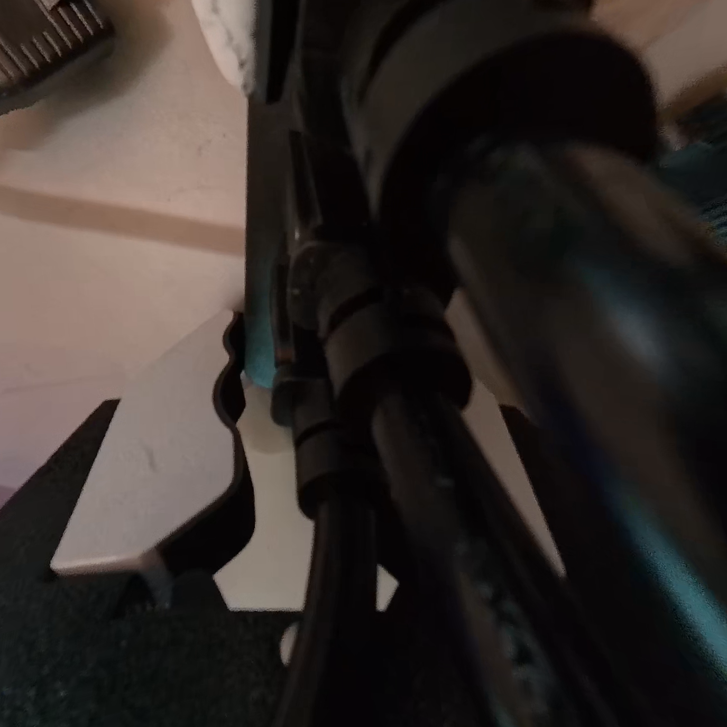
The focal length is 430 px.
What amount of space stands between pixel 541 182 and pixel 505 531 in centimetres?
3.5

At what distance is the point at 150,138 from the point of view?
116mm

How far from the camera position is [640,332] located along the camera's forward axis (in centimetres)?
2.4

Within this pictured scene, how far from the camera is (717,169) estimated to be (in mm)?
113

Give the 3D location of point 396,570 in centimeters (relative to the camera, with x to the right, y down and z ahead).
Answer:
(0.5, 3.5, 7.5)

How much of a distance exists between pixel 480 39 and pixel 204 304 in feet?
0.42

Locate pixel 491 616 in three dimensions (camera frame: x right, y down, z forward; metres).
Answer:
(0.011, 0.022, 0.040)

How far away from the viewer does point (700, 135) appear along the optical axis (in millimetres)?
110

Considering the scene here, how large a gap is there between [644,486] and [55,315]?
166 millimetres

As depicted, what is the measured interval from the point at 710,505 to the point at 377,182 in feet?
0.10

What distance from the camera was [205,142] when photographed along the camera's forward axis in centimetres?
11.8

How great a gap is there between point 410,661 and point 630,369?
43 mm

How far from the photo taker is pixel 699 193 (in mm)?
119

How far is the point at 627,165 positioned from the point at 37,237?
6.17 inches

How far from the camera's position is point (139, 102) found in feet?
0.37

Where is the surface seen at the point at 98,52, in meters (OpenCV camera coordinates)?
(-0.062, -0.072, 0.090)

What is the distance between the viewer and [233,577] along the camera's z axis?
0.19 m

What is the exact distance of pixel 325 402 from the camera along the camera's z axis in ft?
0.23
